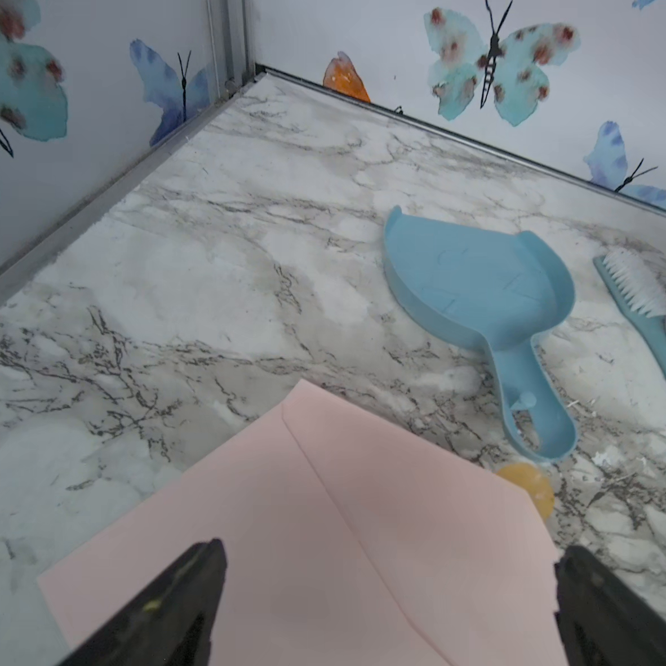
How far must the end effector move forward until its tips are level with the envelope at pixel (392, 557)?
4.9 cm

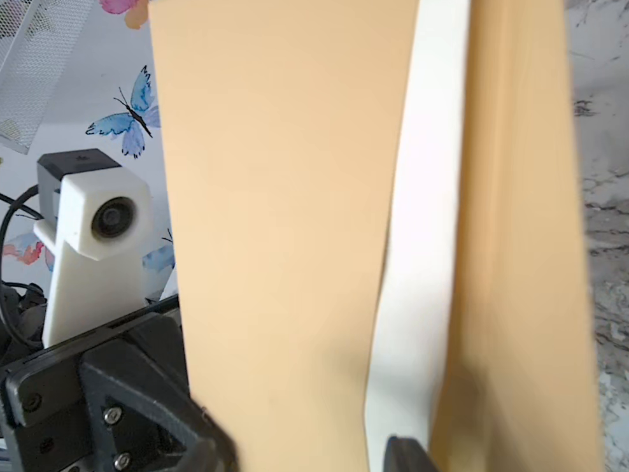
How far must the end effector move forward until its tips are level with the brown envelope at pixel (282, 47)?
4.5 cm

